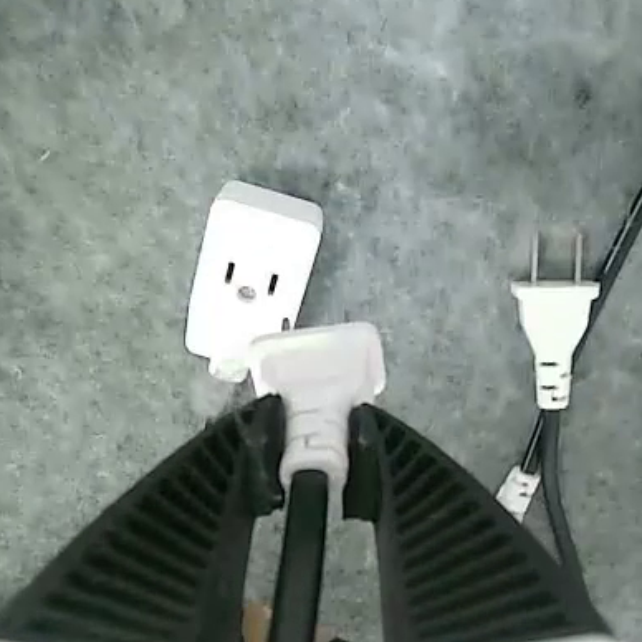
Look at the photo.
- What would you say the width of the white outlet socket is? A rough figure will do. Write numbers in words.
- thirty millimetres
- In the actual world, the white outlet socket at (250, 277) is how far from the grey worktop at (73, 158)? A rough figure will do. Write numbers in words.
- sixty-two millimetres
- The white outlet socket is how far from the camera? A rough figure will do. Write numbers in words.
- two hundred four millimetres
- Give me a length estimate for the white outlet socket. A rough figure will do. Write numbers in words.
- fifty-nine millimetres
